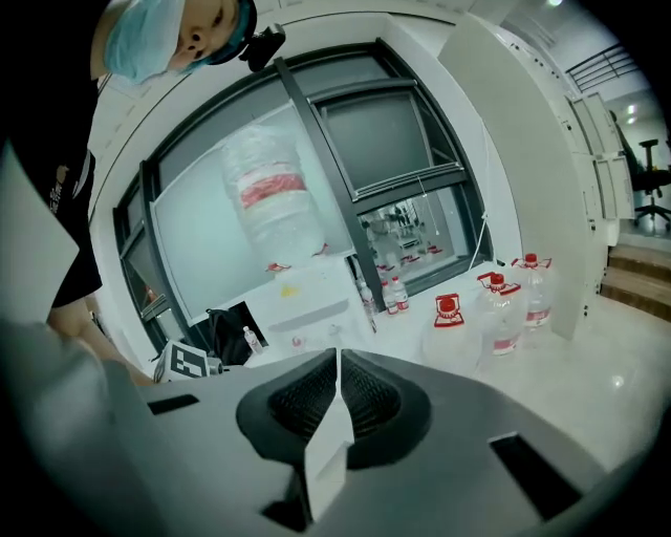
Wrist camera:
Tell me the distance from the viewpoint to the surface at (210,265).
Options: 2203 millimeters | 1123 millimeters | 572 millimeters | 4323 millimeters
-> 1123 millimeters
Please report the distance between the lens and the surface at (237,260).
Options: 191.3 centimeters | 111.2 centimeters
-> 111.2 centimeters
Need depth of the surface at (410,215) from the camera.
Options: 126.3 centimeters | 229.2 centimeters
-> 126.3 centimeters
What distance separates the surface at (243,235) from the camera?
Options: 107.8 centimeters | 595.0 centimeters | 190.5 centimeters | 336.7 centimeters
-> 107.8 centimeters
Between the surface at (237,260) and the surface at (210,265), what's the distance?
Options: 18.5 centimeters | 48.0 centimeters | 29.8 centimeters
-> 29.8 centimeters
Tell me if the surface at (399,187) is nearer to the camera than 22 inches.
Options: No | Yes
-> No
